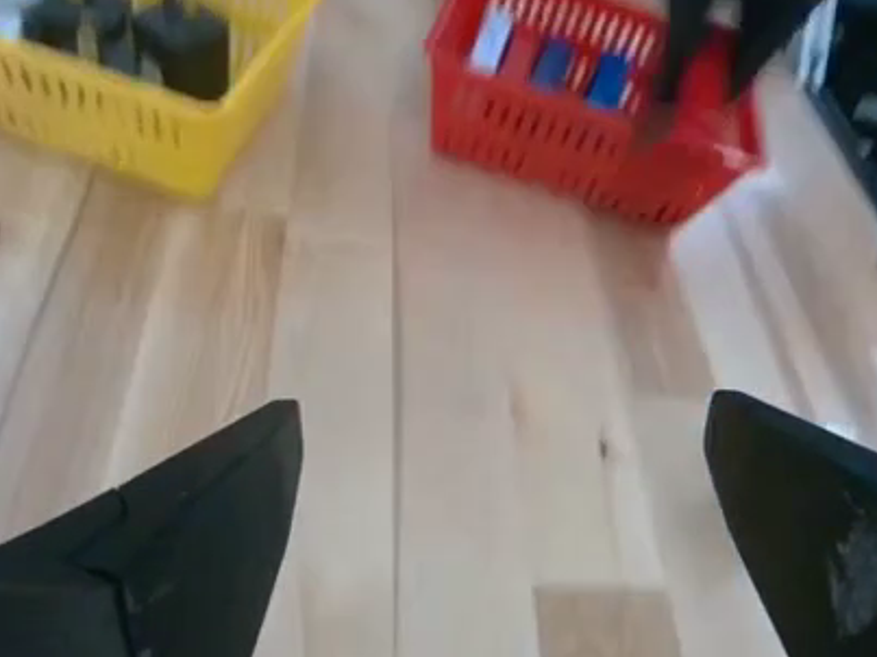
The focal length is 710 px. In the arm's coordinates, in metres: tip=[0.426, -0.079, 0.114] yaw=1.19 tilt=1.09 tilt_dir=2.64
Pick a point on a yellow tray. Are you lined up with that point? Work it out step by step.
Yellow tray: pixel (166, 138)
Where the gripper would land, going straight down: (393, 647)
Gap right in the image: about -0.097 m
Gap up in the image: about 0.154 m
Image right, in the arm's axes = (cos(yaw), sin(yaw)) = (cos(1.19), sin(1.19)) = (0.372, 0.928)
Image up, in the arm's axes = (-sin(yaw), cos(yaw)) = (-0.928, 0.372)
Move = gap right * image right + gap up * image up = -0.097 * (0.372, 0.928) + 0.154 * (-0.928, 0.372) = (-0.179, -0.033) m
New position = tip + move = (0.426, -0.079) + (-0.179, -0.033) = (0.247, -0.112) m
Distance to move = sqrt((-0.179)^2 + (-0.033)^2) = 0.182 m
Lined up (within 0.02 m)? 0.182 >= 0.02, so no
